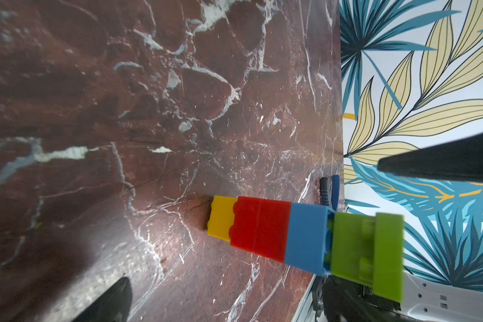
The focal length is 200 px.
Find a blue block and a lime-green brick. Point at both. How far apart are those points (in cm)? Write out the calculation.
Blue block: pixel (310, 237), depth ~ 10.0 cm
Lime-green brick: pixel (366, 253), depth ~ 9.3 cm
Difference across the image ~ 2.4 cm
Depth difference = 10.0 - 9.3 = 0.7 cm
Total distance = sqrt(difference across the image**2 + depth difference**2) = sqrt(2.4**2 + 0.7**2) = 2.5 cm
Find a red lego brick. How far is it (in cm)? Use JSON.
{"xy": [258, 234], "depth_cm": 12.0}
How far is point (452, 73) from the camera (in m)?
0.482
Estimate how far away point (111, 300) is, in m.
0.078
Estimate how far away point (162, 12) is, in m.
0.137
